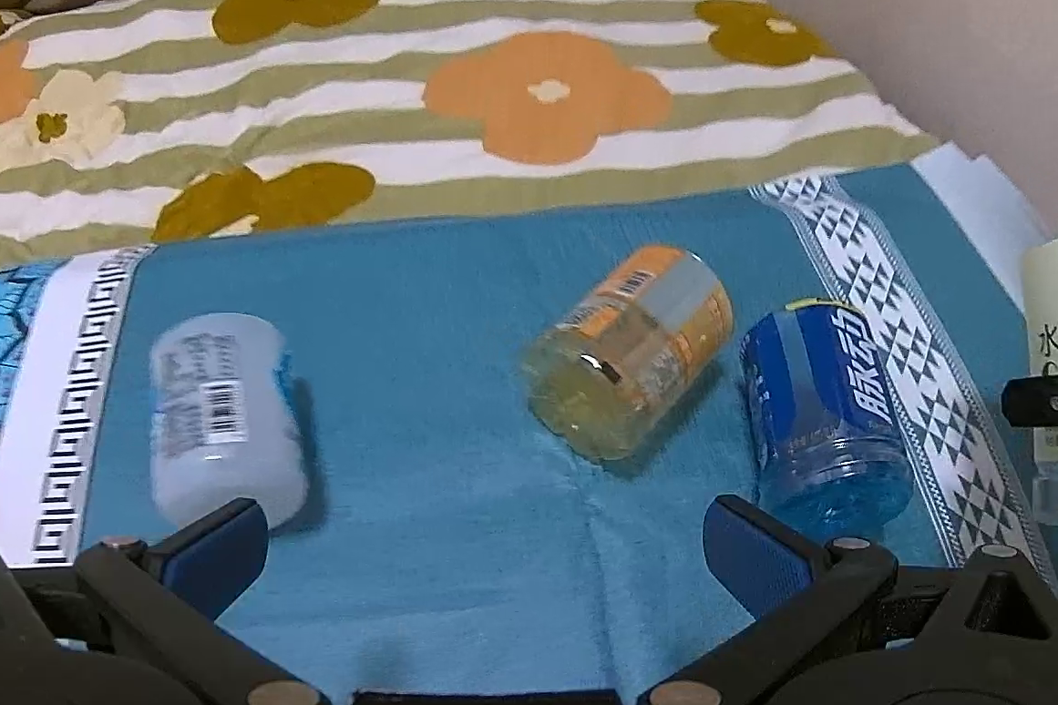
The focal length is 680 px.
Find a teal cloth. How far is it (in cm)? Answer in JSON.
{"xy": [426, 537], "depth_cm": 26.4}
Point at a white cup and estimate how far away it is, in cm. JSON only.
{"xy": [225, 415], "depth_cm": 23.1}
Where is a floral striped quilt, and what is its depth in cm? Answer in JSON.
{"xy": [406, 81], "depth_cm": 77.9}
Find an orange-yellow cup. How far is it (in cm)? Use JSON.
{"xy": [631, 352], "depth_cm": 24.8}
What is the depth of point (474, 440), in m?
0.292
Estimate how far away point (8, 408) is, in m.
0.296
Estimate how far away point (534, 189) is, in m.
0.669
